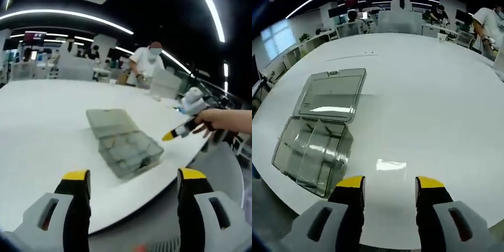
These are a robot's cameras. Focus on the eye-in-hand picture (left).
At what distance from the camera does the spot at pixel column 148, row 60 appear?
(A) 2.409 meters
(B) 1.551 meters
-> B
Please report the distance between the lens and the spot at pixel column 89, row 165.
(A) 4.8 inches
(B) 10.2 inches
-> B
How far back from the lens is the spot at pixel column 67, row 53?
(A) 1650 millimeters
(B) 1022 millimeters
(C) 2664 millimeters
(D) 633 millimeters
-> A
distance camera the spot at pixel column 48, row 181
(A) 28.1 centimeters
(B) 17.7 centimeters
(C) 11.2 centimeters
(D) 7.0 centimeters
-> B
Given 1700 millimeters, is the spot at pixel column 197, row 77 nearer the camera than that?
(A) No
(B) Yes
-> A
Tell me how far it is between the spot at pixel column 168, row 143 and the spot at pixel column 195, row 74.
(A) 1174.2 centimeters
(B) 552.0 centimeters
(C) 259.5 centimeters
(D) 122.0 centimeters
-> B
